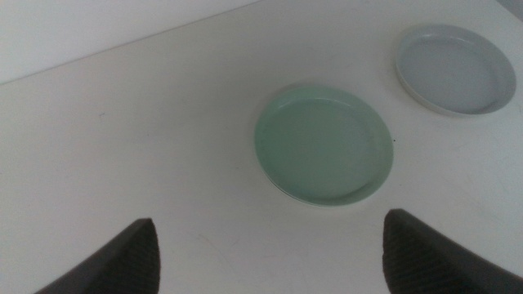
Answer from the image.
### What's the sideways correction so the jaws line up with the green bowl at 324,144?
I'd say 86 millimeters right.

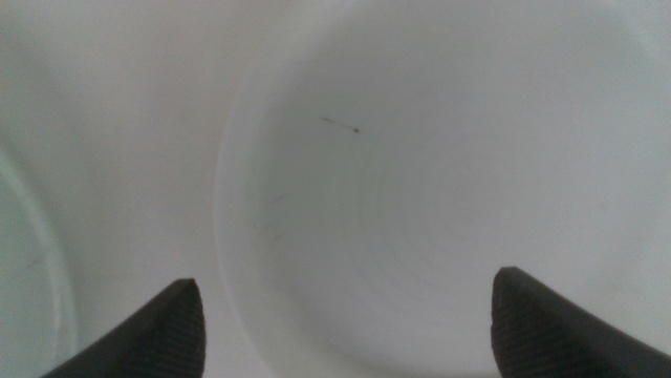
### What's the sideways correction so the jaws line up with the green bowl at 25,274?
I'd say 107 millimeters left.

